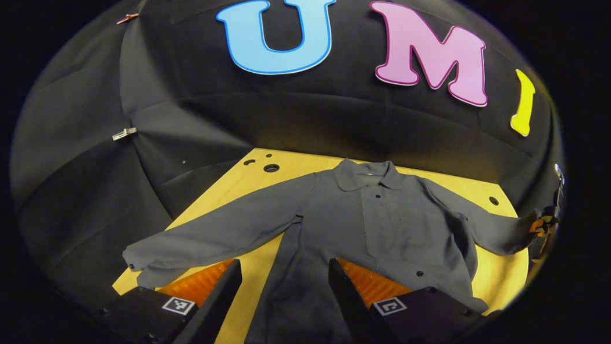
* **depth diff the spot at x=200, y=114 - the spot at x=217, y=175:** -15.2 centimeters
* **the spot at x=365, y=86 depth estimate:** 42.7 centimeters
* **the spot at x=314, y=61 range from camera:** 40.4 centimeters
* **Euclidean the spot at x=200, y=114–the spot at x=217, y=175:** 31.4 centimeters
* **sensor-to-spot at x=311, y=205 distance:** 43.3 centimeters
